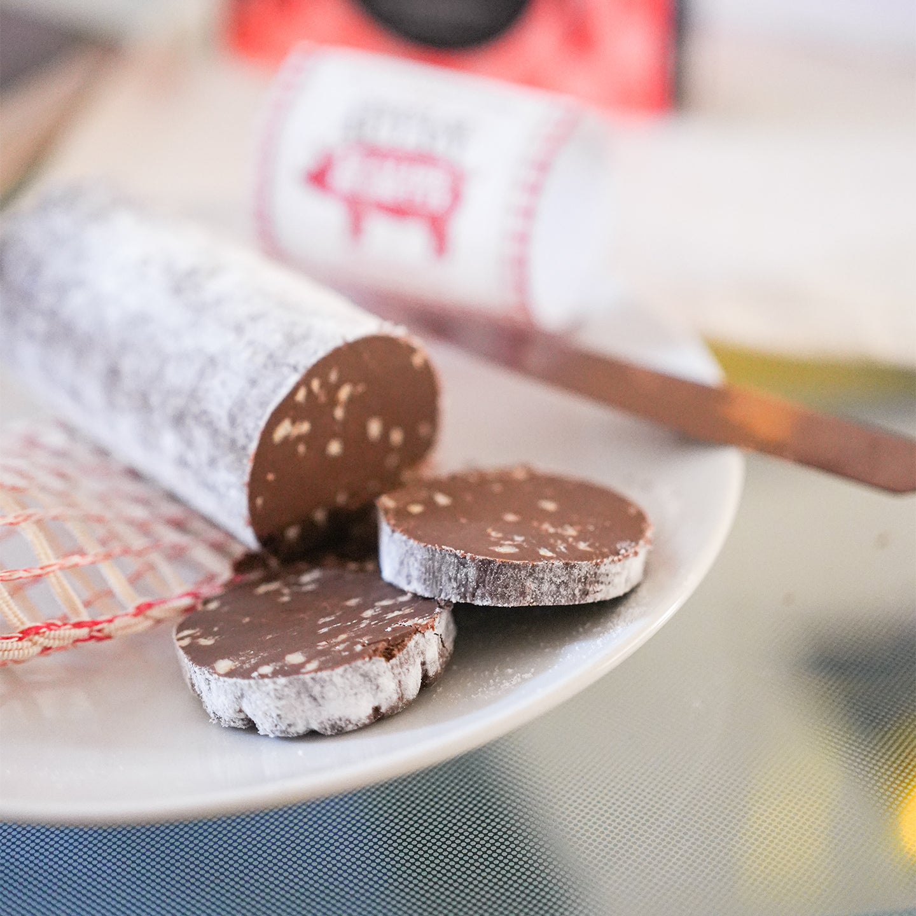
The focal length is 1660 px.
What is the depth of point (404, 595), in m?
0.30
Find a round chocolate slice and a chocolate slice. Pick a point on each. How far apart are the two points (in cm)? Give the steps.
Round chocolate slice: pixel (312, 651), depth ≈ 28.6 cm
Chocolate slice: pixel (511, 539), depth ≈ 30.4 cm
Offset across the image ≈ 3.9 cm
Depth offset = 30.4 - 28.6 = 1.8 cm
Straight-line distance = √(offset across the image² + depth offset²) = √(3.9² + 1.8²) = 4.3 cm
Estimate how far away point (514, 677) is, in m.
0.29
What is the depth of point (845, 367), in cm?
44.0
